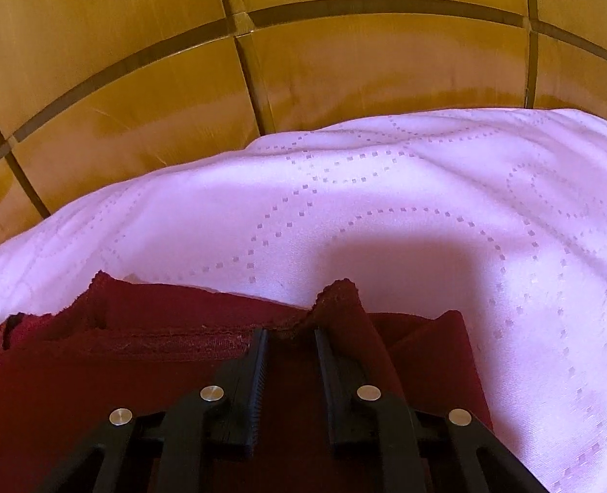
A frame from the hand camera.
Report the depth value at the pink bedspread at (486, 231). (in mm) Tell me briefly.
The distance from the camera to the pink bedspread at (486, 231) is 145 mm.
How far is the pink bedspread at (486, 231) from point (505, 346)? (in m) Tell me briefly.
The real-world distance between the pink bedspread at (486, 231) and point (505, 346) is approximately 0.068 m.
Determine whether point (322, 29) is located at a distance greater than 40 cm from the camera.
No
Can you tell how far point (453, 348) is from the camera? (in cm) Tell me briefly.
From the viewpoint of this photo, point (453, 348) is 10.2 cm away.
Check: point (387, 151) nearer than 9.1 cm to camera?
No
